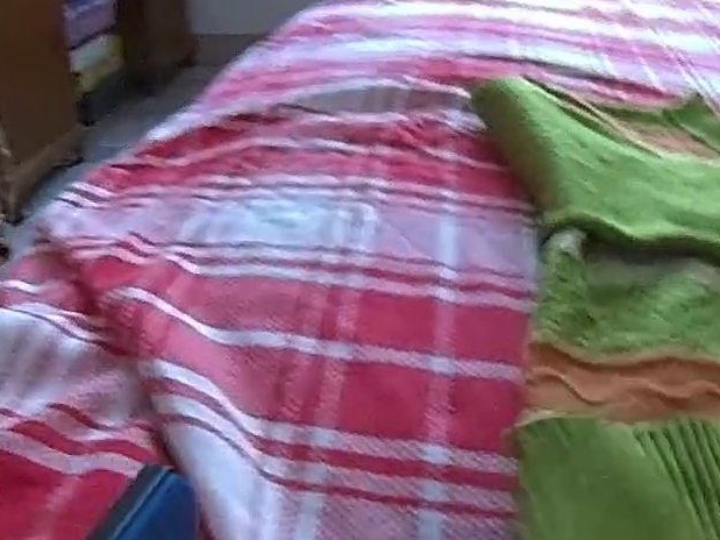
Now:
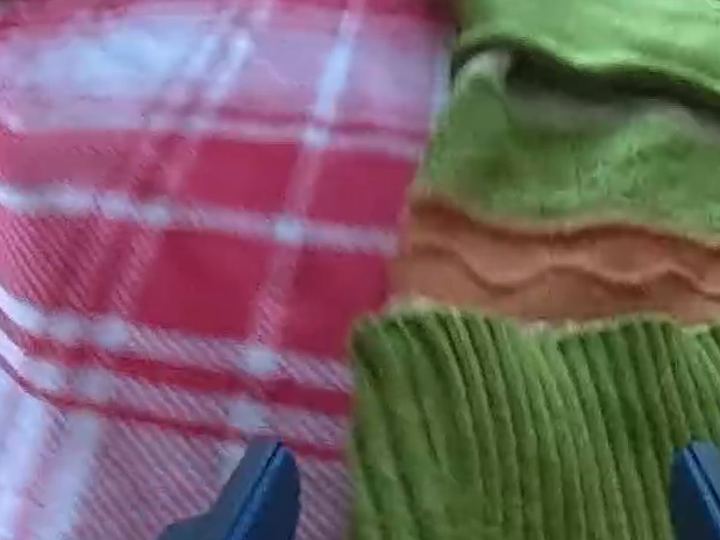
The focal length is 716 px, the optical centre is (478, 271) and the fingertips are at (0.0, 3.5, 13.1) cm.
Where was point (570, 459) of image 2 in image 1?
[654, 504]
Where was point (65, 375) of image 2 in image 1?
[291, 466]
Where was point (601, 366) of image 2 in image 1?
[666, 448]
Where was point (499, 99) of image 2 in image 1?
[579, 267]
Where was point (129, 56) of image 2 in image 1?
[280, 221]
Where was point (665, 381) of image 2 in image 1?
[707, 456]
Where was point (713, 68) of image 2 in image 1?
out of view
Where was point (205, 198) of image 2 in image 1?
[371, 339]
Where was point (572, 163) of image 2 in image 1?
[633, 313]
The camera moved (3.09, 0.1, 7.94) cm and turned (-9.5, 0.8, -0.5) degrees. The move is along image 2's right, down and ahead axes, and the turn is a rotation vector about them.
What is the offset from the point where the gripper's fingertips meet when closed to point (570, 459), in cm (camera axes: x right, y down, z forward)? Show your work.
Match in image 1: (654, 504)
Lens distortion: too large to triangulate
Depth by eye: about 13.0 cm
Right of the camera = (x - centre x) * depth / focal length = (570 - 478) * 13.0 / 716 = 1.7 cm
Down from the camera = (y - centre y) * depth / focal length = (459 - 271) * 13.0 / 716 = 3.4 cm
Offset = (right, down, depth) - fingertips = (1.7, 3.4, 13.0) - (0.0, 3.5, 13.1) = (1.7, -0.1, -0.1) cm
Would closing now pinch that exact spot? yes
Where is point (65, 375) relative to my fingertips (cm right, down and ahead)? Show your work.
Match in image 1: (291, 466)
Lens distortion: too large to triangulate
Depth by eye: about 14.0 cm
Right of the camera: about -9.2 cm
Down from the camera: about 2.3 cm
Offset = (right, down, depth) - fingertips = (-9.2, 2.3, 14.0) - (0.0, 3.5, 13.1) = (-9.2, -1.2, 0.9) cm
Would closing now pinch that exact spot? no
